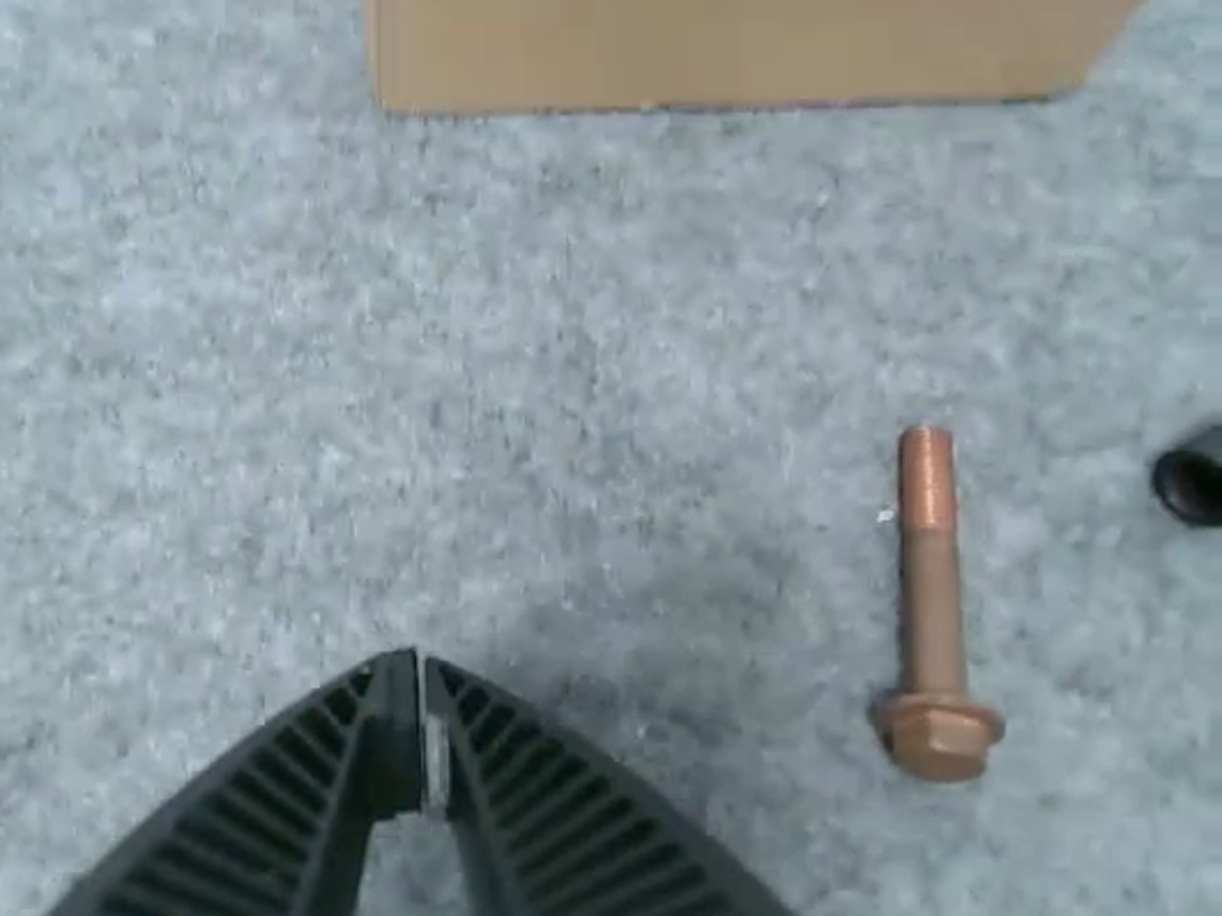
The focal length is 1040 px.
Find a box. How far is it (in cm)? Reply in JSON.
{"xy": [472, 31], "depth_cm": 23.7}
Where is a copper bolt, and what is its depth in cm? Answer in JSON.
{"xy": [937, 733], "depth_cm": 17.2}
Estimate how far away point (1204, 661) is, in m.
0.20
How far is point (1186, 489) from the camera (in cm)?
21.4
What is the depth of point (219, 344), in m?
0.22
